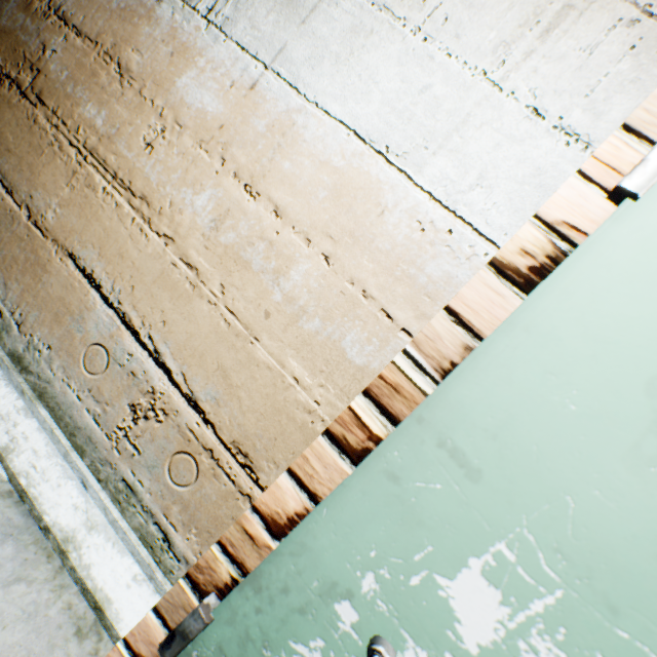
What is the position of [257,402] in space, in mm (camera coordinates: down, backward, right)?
(232, -1024, -222)

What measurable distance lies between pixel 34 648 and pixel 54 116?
5.75 ft

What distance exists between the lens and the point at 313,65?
3.44 feet

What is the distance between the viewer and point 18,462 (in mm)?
1124

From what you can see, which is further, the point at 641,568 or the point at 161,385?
the point at 161,385

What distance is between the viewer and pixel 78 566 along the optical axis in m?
1.03

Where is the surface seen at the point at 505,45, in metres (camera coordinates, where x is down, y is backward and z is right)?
(-0.79, -0.92, 0.49)

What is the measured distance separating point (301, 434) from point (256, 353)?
0.94 ft

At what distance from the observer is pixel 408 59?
3.22ft

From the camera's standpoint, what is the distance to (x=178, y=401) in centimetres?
109

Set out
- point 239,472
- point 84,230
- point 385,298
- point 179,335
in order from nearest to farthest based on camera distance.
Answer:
point 385,298
point 239,472
point 179,335
point 84,230

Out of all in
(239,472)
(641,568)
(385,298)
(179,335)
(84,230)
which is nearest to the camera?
(641,568)

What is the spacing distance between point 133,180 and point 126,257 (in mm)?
281

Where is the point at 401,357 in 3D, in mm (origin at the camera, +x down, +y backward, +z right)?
(56, -634, 142)

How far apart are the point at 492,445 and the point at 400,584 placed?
280 mm

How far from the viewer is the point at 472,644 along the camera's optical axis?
50 cm

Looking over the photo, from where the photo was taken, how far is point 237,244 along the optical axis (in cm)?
107

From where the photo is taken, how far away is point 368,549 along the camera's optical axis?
58 centimetres

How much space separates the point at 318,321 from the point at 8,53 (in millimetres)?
1763

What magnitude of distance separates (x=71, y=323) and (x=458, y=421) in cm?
135

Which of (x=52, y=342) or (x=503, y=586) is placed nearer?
(x=503, y=586)

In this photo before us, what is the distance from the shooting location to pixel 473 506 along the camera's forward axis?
1.75 ft
